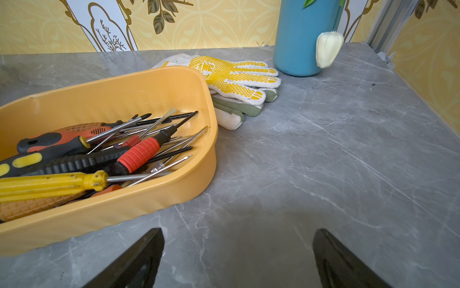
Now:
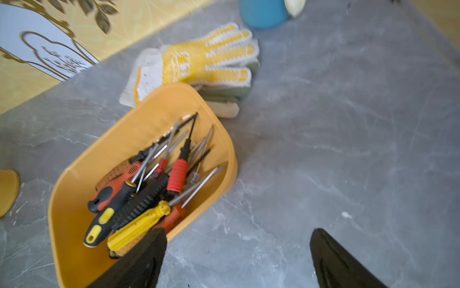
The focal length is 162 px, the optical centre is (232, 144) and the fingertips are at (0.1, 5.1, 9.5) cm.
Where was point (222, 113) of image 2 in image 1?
[223, 121]
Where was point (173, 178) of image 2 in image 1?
[131, 151]
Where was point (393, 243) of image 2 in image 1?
out of view
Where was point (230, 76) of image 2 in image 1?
[244, 92]
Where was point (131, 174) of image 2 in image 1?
[93, 134]
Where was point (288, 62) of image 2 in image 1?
[305, 106]
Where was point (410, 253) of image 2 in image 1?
out of view
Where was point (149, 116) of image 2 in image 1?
[149, 89]
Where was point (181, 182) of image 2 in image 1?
[139, 161]
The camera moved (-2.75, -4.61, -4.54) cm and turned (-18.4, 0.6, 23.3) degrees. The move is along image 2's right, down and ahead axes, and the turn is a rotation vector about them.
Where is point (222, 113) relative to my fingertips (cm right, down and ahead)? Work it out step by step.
Match in image 1: (223, 121)
Lens distortion: small
With the camera's turn undone = (223, 121) rotated by (18.4, -0.6, -23.3) degrees = (200, 72)
Parallax in y = 72 - 113 = -41 px
Pixels from centre = 72 - 144 = -72 px
Depth = (focal length · move down - pixels from centre · move ahead) / parallax = (162 · (-4.61) - (-72) · (-4.54)) / (-41) = (-746.82 - 326.88) / (-41) = -1073.7 / (-41) = 26.2 cm
Right of the camera ≈ -1.5 cm
Down from the camera ≈ -4.7 cm
From the fingertips = (right, down, depth) - fingertips = (-1.5, -4.7, 26.2) - (0.1, 5.1, 9.5) = (-1.6, -9.8, 16.7) cm
Between the fingers? no
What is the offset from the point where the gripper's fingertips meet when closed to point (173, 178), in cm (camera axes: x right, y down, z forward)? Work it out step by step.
Match in image 1: (131, 151)
Lens distortion: small
With the camera's turn undone = (131, 151) rotated by (18.4, -0.6, -23.3) degrees = (130, 140)
Parallax in x = 130 - 173 = -43 px
Pixels from centre = 130 - 232 = -102 px
Depth = (focal length · move right - pixels from centre · move ahead) / parallax = (162 · (-2.75) - (-102) · (-4.54)) / (-43) = (-445.5 - 463.08) / (-43) = -908.58 / (-43) = 21.1 cm
Right of the camera ≈ -7.7 cm
Down from the camera ≈ 4.2 cm
From the fingertips = (right, down, depth) - fingertips = (-7.7, 4.2, 21.1) - (0.1, 5.1, 9.5) = (-7.8, -0.9, 11.6) cm
Between the fingers? no
